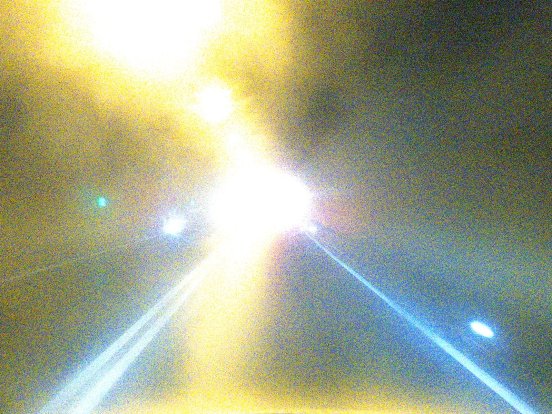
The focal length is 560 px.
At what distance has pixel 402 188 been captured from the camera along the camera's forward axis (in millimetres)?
15750

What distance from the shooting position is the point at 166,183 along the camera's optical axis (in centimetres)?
3579

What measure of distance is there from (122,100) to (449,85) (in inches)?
455

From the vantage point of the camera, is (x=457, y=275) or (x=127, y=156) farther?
(x=127, y=156)

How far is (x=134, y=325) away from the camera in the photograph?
22.6ft

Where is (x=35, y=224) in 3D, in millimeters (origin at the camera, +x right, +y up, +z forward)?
(-6816, -480, 15858)

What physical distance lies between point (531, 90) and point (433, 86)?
13.9 ft

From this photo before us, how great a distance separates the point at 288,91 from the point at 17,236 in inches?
372

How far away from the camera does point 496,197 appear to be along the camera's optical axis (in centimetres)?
906

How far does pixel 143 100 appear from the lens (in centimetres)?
1960

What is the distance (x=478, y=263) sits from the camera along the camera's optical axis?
377 inches

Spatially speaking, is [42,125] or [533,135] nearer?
[533,135]

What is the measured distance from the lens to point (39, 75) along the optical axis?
1470cm

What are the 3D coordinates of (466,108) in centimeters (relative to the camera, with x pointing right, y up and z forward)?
(352, 173, 1024)

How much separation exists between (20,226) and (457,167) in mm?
11124

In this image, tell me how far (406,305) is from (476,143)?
11.1 ft

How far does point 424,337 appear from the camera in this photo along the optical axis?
6608 mm

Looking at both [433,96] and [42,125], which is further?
[42,125]

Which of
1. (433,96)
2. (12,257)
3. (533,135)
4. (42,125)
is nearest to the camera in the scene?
(533,135)

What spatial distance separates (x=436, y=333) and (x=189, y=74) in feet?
38.8

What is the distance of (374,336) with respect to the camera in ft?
21.4

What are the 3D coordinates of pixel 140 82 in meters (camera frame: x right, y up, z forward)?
(-4.18, 3.66, 17.19)

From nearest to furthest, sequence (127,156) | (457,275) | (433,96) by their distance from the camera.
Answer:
(457,275) → (433,96) → (127,156)
